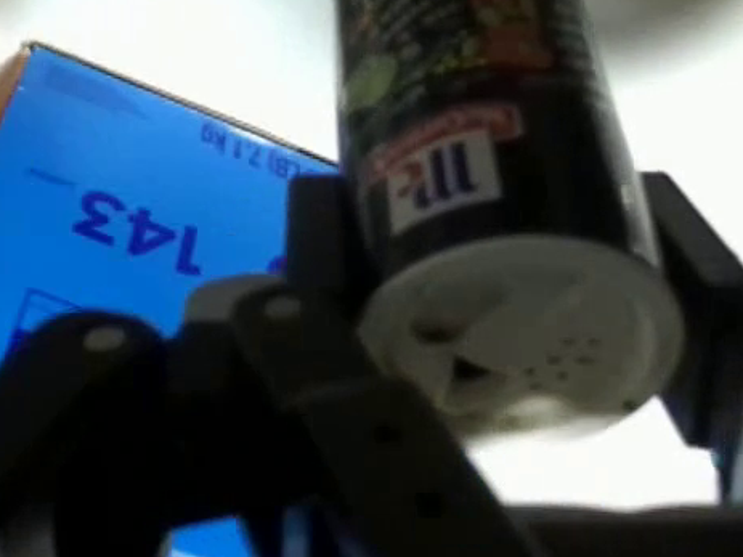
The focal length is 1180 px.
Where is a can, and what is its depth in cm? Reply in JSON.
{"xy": [522, 317], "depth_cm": 13.7}
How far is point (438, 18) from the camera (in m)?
0.164
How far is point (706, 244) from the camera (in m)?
0.142
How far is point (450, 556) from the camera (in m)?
0.082
